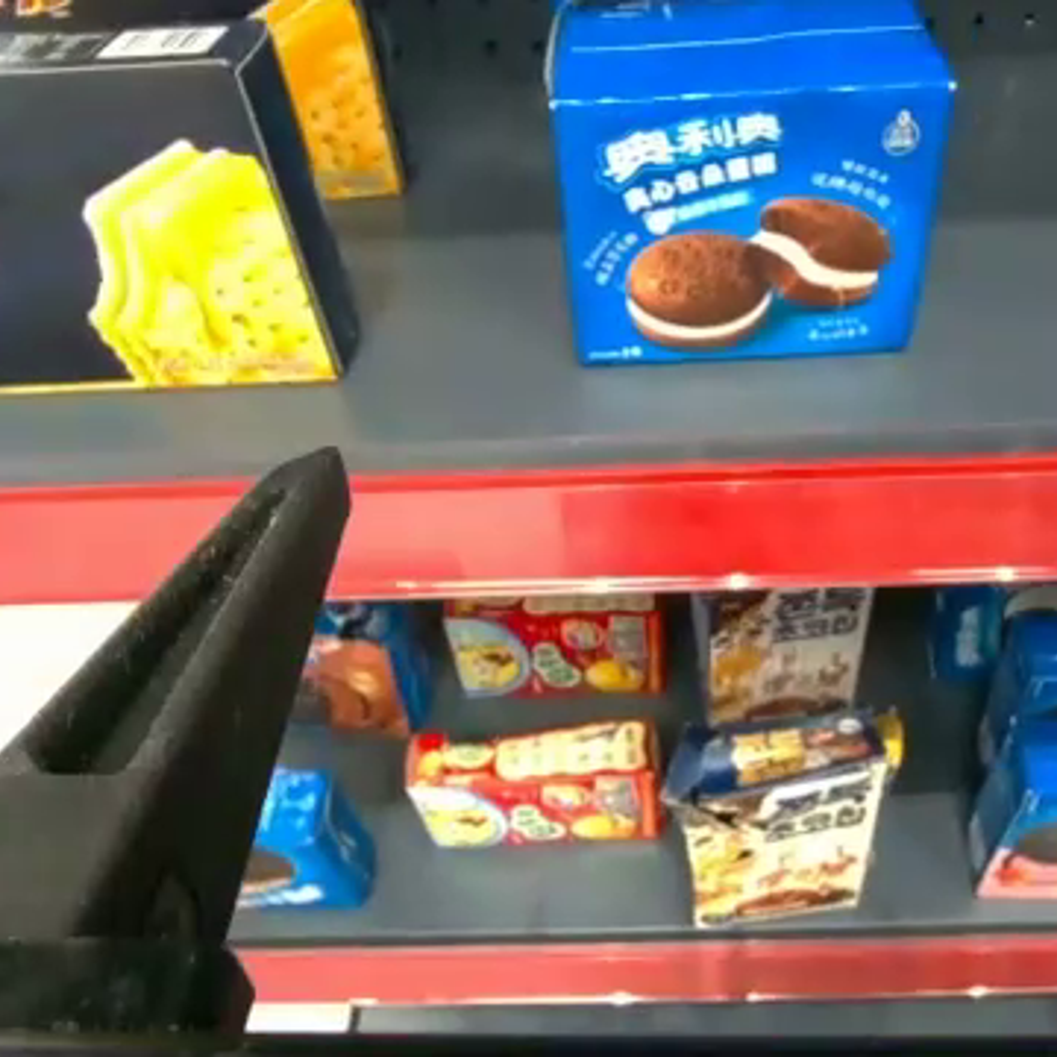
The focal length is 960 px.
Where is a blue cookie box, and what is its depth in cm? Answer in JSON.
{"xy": [738, 104], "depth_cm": 26.1}
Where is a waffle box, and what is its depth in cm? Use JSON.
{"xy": [39, 209], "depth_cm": 28.0}
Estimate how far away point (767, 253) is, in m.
0.29
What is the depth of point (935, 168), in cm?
27.4
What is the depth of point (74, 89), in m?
0.26
